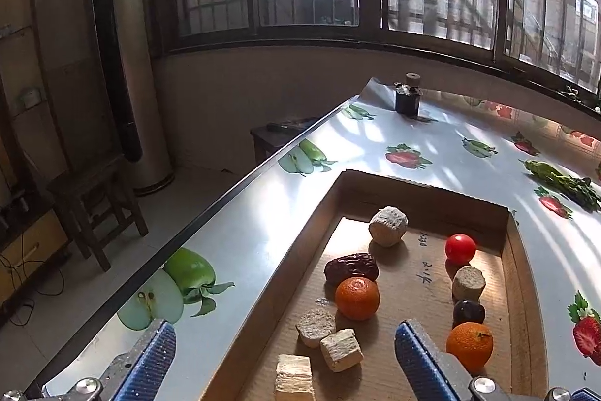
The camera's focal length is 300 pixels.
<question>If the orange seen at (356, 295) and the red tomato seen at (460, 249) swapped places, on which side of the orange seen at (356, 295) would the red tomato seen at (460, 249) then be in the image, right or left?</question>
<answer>left</answer>
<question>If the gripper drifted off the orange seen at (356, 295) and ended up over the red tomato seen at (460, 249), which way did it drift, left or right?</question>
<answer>right</answer>
